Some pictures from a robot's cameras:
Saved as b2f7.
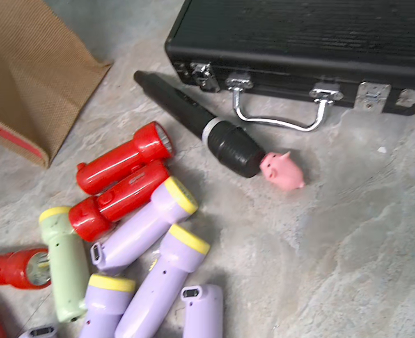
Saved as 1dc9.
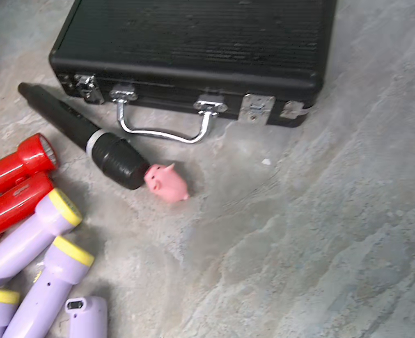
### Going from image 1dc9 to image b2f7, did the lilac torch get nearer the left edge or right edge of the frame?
Right edge.

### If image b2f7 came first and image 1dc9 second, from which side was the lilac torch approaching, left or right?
Right.

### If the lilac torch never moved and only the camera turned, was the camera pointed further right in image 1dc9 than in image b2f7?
Yes.

